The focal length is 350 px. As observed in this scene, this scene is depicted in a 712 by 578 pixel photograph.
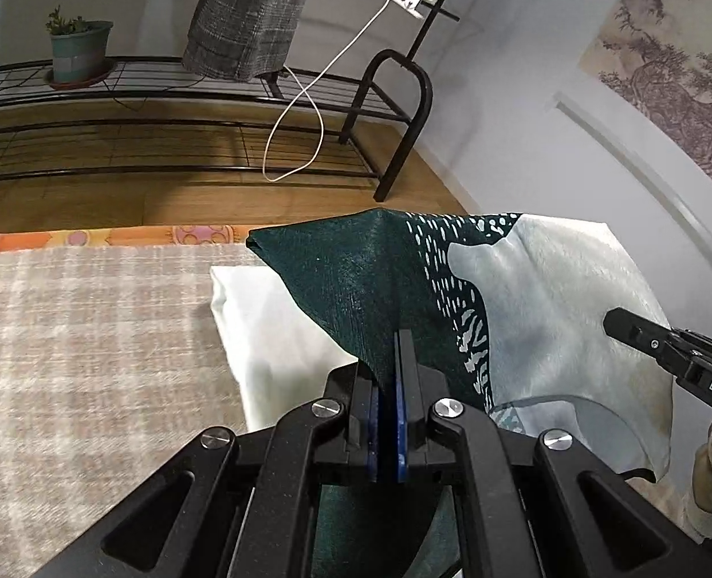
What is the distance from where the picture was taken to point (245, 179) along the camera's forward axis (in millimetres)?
838

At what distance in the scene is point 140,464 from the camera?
148 millimetres

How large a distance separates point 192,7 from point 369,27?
615 mm

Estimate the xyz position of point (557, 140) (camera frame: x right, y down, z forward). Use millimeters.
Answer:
(562, -406, 804)

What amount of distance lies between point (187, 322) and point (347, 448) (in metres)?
0.173

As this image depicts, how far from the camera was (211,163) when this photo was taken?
0.813m

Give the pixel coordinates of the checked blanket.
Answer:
[68, 346]

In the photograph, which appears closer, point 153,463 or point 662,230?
point 153,463

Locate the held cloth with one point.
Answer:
(360, 289)

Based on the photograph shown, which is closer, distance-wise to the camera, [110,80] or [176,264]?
[176,264]

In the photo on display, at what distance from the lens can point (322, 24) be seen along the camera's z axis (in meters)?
0.944

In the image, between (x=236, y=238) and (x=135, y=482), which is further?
(x=236, y=238)

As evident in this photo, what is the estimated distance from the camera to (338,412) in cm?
9.2

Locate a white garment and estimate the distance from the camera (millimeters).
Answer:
(268, 335), 187 millimeters

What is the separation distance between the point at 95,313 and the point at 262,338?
12.3cm

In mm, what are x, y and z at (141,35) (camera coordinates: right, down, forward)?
(-685, -739, 714)

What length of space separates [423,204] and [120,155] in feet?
2.965

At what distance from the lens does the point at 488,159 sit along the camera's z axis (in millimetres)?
1046

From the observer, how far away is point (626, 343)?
0.162 metres

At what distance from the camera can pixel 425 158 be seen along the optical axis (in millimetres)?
1299
